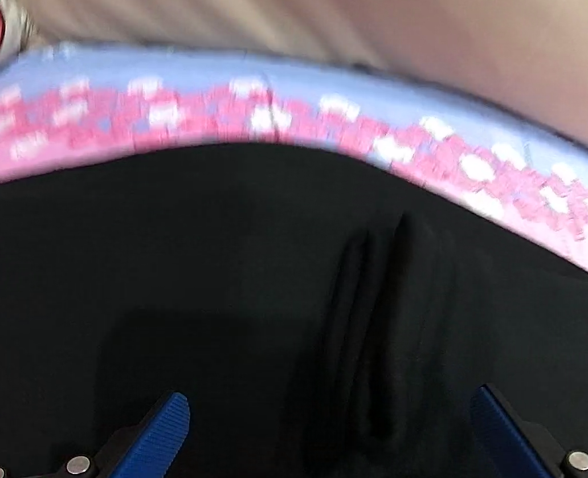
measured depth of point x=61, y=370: 12.1 cm
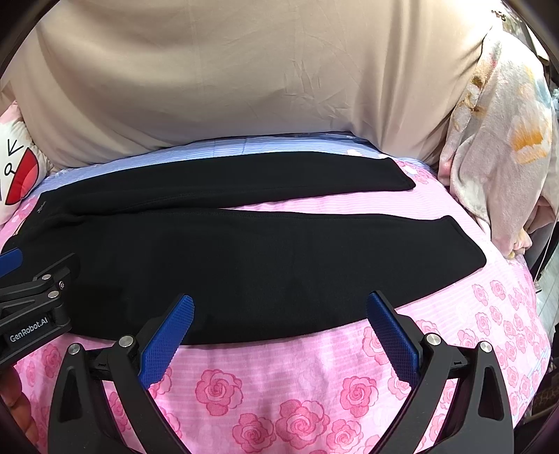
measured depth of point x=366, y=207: 31.4 cm
